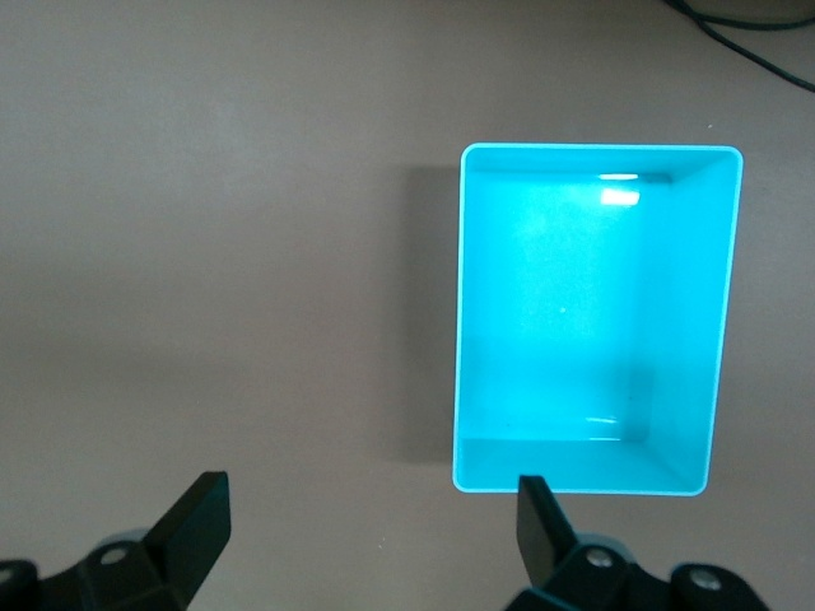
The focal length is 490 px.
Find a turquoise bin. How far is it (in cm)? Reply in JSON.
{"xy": [595, 247], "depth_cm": 52.9}
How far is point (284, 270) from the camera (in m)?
0.543
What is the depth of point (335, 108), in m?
0.515
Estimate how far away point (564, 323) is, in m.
0.542
